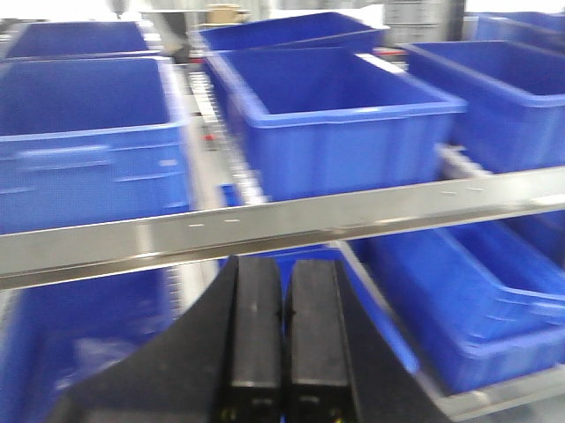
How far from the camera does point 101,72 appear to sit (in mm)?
964

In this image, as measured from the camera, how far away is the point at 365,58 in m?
1.011

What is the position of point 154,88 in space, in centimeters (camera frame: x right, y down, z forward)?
(-26.4, -23.3, 98.6)

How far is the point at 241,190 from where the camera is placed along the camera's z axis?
81.8 centimetres

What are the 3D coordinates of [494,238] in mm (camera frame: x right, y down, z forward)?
(618, 130, 1210)

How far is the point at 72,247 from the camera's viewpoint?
2.113 feet

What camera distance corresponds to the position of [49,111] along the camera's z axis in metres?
0.972

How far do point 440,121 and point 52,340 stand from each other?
1.043 m

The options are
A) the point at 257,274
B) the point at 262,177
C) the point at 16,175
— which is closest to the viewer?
the point at 257,274

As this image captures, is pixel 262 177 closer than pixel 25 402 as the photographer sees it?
Yes

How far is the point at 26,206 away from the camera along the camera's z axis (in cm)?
62.7

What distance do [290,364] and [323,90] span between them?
3.665 ft

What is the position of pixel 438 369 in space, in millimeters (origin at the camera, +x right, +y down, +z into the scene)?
(404, 432, 1060)

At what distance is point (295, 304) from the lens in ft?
0.312

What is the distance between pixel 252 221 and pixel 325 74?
58.0cm

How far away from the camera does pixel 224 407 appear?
0.250ft

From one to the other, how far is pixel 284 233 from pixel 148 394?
0.669m

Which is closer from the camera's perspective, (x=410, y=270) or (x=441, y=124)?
(x=441, y=124)

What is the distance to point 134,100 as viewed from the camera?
3.288 ft

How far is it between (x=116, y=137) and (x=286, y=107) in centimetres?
62.1

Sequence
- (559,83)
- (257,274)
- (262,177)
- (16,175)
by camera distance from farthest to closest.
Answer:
(559,83) > (262,177) > (16,175) > (257,274)

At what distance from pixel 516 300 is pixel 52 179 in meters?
0.908

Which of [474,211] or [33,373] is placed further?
[33,373]
